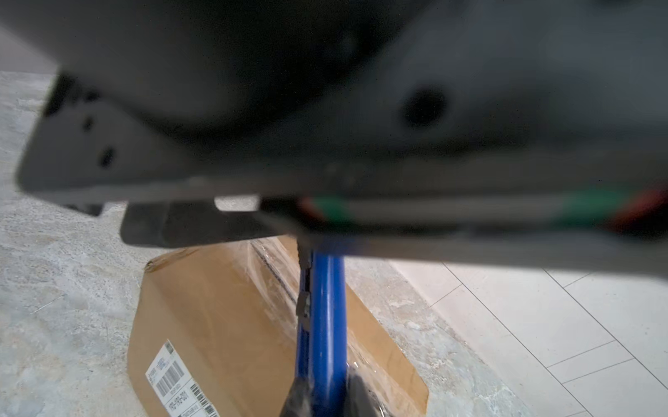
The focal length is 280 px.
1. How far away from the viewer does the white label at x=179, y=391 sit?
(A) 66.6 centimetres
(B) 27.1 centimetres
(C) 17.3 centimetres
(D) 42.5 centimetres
C
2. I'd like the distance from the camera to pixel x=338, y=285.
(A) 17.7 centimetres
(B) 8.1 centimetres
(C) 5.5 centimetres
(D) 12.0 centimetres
B
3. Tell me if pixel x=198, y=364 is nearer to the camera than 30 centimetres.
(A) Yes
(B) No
A
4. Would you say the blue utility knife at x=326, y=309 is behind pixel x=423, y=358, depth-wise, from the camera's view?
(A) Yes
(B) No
B
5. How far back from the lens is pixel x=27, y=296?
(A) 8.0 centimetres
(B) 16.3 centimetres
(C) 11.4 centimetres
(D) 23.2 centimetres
D
